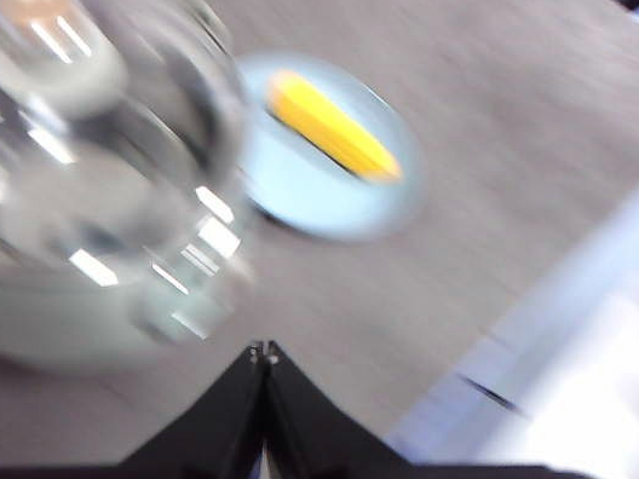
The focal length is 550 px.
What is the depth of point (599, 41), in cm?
74.1
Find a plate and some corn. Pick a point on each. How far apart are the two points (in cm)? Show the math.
Plate: pixel (291, 189), depth ≈ 50.6 cm
Corn: pixel (333, 127), depth ≈ 51.2 cm
Offset across the image ≈ 7.0 cm
Depth offset = 51.2 - 50.6 = 0.6 cm
Total distance = √(offset across the image² + depth offset²) = √(7.0² + 0.6²) = 7.0 cm
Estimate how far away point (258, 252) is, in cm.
47.1
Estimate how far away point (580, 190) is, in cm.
58.7
